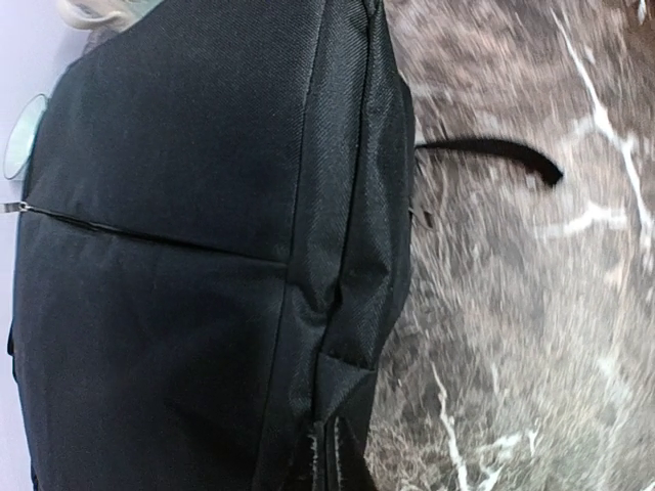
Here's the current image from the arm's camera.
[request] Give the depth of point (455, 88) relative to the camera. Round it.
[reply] The depth is 21cm.
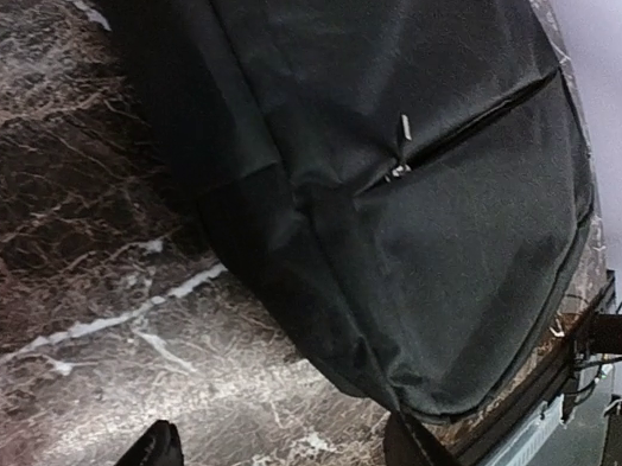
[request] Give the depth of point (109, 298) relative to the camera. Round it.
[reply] The depth is 17cm.
